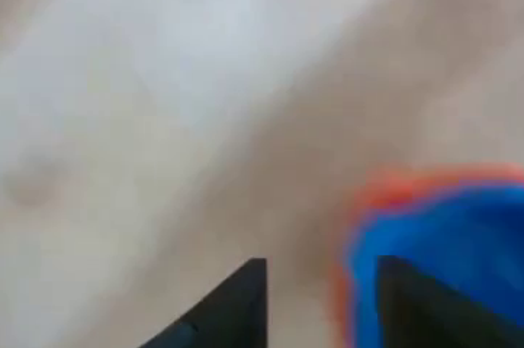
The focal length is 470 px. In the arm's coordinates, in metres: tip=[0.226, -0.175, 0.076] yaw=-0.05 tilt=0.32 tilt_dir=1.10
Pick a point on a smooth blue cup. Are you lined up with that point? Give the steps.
Smooth blue cup: pixel (497, 237)
Going straight down, the gripper lands at: (273, 228)
Offset right in the picture ≈ 0.076 m
Offset up in the picture ≈ 0.001 m
Picture right, in the arm's axes = (cos(yaw), sin(yaw)) = (cos(-0.05), sin(-0.05)) = (0.999, -0.050)
Picture up, in the arm's axes = (-sin(yaw), cos(yaw)) = (0.050, 0.999)
Move = offset right × picture right + offset up × picture up = 0.076 × (0.999, -0.050) + 0.001 × (0.050, 0.999) = (0.076, -0.003) m
Target = tip + move = (0.226, -0.175) + (0.076, -0.003) = (0.302, -0.178) m
Distance to move = √(0.076² + (-0.003)²) = 0.076 m
Lined up (within 0.02 m)? 0.076 ≥ 0.02, so no
